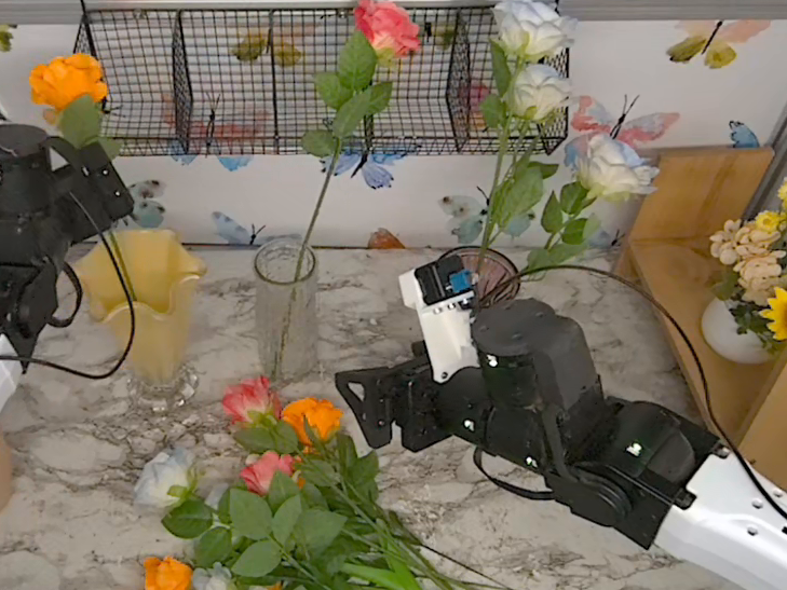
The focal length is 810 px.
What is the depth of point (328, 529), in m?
0.90
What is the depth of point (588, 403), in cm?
54.6
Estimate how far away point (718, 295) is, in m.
0.96
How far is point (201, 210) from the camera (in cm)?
122.7
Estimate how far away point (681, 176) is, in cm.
106.2
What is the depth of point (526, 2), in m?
0.80
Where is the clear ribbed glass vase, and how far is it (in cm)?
(284, 272), 98.2 cm
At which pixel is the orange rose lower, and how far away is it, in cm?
(168, 580), 86.0 cm
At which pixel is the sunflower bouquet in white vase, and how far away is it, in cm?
(752, 263), 88.5 cm
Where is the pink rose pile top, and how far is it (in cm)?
(248, 396), 98.3 cm
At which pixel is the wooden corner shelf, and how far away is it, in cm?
(767, 414), 85.9 cm
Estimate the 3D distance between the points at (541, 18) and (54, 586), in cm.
78.9
